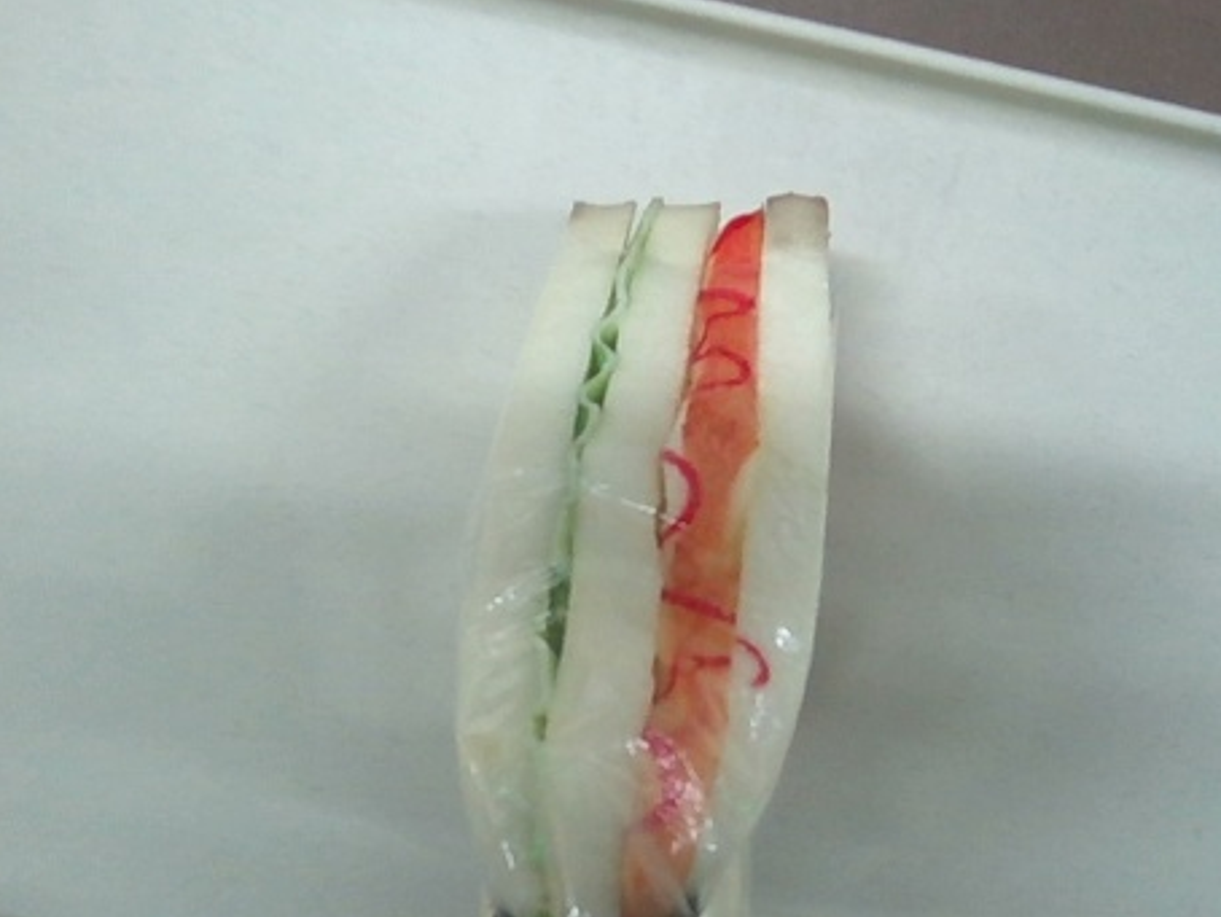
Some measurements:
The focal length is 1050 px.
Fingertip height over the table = 8.8 cm
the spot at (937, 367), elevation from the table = 0.0 cm
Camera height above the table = 23.0 cm
